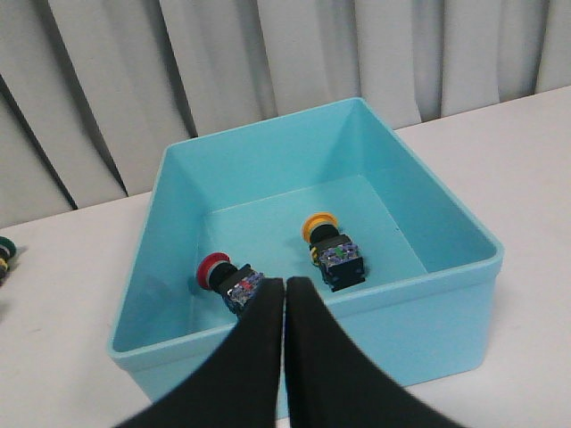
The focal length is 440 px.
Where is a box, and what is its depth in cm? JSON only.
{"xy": [236, 192], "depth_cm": 55.1}
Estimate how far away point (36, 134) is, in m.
0.584
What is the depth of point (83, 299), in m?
0.476
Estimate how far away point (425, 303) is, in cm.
26.1
